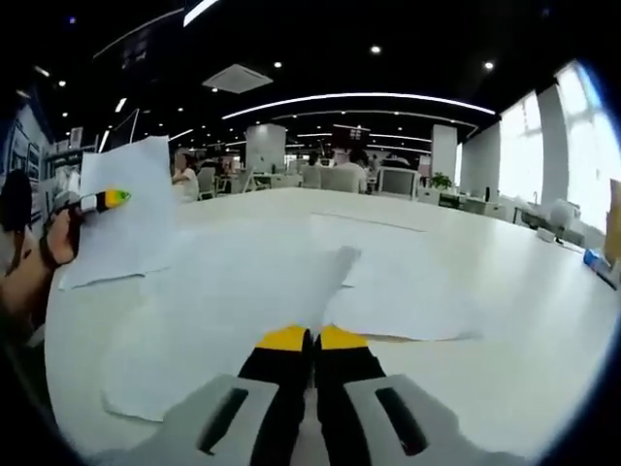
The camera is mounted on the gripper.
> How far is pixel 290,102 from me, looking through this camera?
413.6cm
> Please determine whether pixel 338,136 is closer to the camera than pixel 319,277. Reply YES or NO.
NO
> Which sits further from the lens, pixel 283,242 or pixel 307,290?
Pixel 283,242
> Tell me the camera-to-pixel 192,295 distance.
16.1cm
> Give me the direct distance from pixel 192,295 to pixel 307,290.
10.9cm
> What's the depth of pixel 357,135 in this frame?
284.8cm
